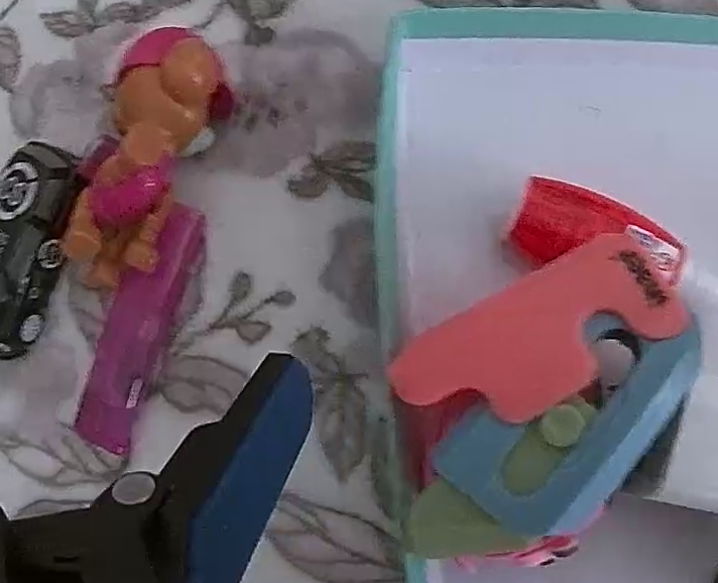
the spot at pixel x=224, y=16 or the spot at pixel x=160, y=289 in front:
The spot at pixel x=160, y=289.
camera range to the spot at pixel x=288, y=349:
188 mm.
the spot at pixel x=578, y=82 depth estimate:
195 mm.
the spot at pixel x=9, y=155 depth:
210 mm.
the spot at pixel x=362, y=179 range from camera:
198 mm.
the spot at pixel x=291, y=581 z distance from camera:
174 mm.
